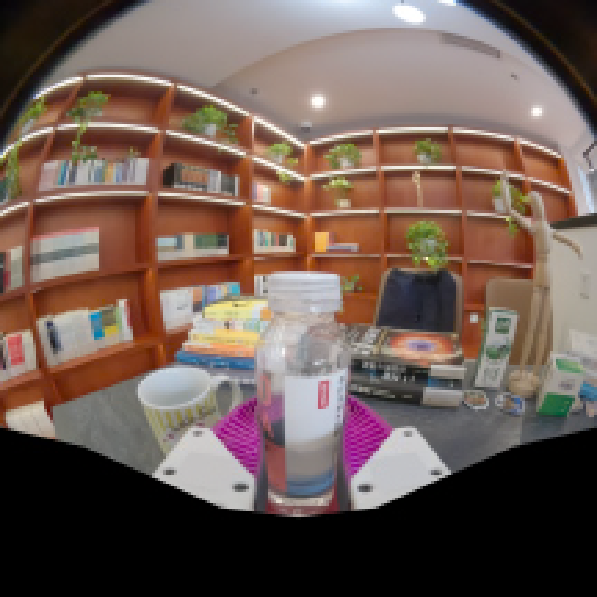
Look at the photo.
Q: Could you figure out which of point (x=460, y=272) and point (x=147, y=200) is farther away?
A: Point (x=460, y=272)
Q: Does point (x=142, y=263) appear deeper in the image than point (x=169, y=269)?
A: No
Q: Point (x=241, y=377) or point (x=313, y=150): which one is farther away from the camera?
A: Point (x=313, y=150)
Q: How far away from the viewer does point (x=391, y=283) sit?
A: 936 mm
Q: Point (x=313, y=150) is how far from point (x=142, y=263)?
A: 2160 mm
